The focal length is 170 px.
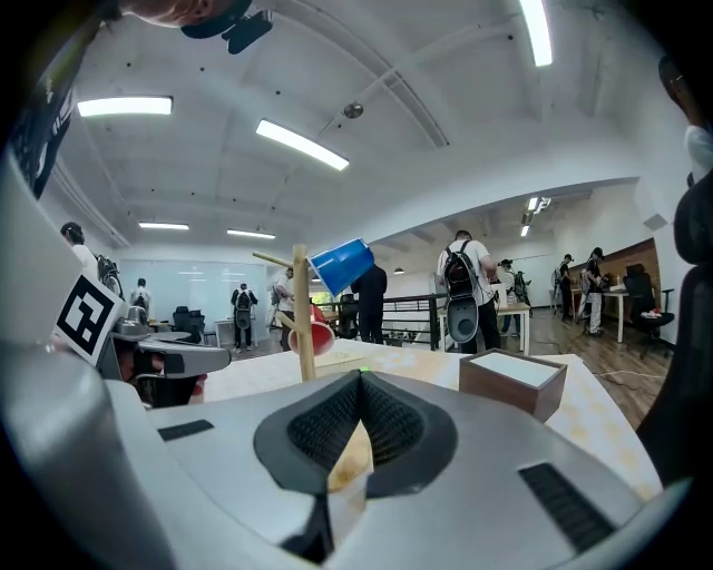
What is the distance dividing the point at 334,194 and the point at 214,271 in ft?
13.774

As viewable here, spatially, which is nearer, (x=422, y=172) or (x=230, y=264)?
(x=422, y=172)

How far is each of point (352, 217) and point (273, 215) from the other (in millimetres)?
2617

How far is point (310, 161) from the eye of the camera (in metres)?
2.902

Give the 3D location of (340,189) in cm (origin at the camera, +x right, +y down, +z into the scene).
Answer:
(-49.2, -248.3, 386.7)

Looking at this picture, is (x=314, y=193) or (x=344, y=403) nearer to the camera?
(x=344, y=403)

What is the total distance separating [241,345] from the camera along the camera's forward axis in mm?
4023

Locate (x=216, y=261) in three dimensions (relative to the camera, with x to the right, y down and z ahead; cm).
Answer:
(-434.0, -83.2, 417.5)

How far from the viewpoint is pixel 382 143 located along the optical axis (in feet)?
8.227

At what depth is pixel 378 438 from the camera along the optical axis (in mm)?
80

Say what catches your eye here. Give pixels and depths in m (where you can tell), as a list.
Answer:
- tapered blue cup [342, 266]: 0.216 m
- box [513, 382]

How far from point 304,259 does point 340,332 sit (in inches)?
117.30

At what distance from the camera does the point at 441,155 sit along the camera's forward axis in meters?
2.304

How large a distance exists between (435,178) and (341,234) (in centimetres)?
241.5

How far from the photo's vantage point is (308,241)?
5.076m

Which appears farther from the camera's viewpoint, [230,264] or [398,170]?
[230,264]

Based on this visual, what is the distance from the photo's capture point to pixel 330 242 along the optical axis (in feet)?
14.212

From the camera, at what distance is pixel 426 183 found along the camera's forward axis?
2557 millimetres
